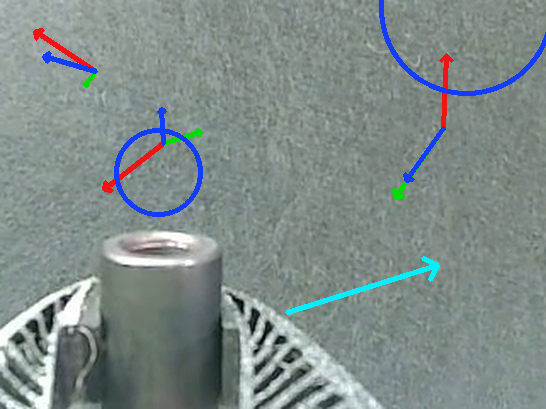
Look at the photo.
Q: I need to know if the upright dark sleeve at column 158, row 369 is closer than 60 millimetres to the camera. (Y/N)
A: N
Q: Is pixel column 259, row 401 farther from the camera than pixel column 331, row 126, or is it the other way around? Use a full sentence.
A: When pixel column 259, row 401 and pixel column 331, row 126 are compared by camera distance, the farther is pixel column 331, row 126.
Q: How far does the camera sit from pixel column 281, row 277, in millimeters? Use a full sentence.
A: The estimated depth of pixel column 281, row 277 from the camera is 230 millimetres.
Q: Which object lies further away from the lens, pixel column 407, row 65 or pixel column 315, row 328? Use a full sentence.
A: Out of pixel column 407, row 65 and pixel column 315, row 328, the one further from the camera is pixel column 407, row 65.
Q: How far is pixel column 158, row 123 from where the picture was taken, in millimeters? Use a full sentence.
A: From the lens, pixel column 158, row 123 is about 244 millimetres away.
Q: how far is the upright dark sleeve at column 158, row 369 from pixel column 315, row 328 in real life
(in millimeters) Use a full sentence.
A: As the crow flies, pixel column 315, row 328 to the upright dark sleeve at column 158, row 369 is 112 millimetres.
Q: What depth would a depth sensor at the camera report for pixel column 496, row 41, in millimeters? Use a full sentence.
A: In this image, the depth of pixel column 496, row 41 is roughly 306 millimetres.
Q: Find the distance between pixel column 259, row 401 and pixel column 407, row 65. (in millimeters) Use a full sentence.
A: Measured point to point, pixel column 259, row 401 and pixel column 407, row 65 are 205 millimetres apart.
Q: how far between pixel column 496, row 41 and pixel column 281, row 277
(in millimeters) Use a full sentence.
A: The distance separating pixel column 496, row 41 and pixel column 281, row 277 is roughly 139 millimetres.
